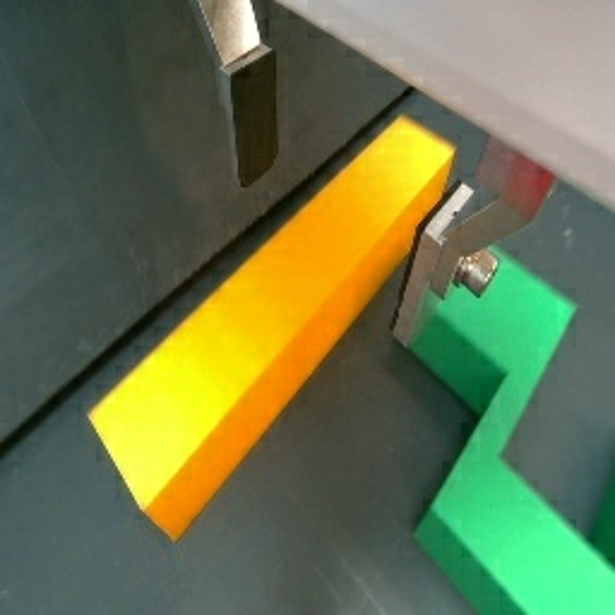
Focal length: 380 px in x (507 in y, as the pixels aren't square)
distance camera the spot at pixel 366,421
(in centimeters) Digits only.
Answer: 17.5
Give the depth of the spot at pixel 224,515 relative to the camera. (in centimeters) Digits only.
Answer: 15.6
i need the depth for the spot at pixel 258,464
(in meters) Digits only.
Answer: 0.166
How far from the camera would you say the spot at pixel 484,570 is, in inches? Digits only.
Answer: 4.7
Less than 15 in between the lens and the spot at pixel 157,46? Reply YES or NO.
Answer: YES
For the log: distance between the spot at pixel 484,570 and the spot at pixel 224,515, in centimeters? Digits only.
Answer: 9.8
